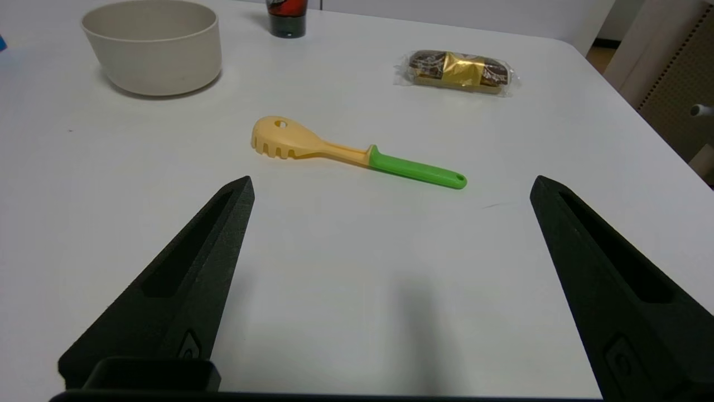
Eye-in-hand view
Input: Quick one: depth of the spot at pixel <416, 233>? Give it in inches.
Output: Roughly 9 in from the viewpoint.
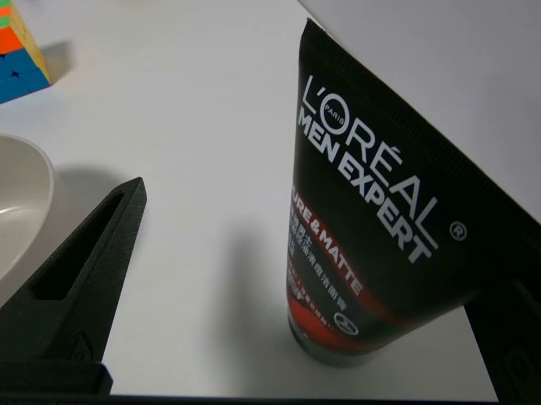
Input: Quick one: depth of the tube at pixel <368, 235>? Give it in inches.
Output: Roughly 3 in from the viewpoint.
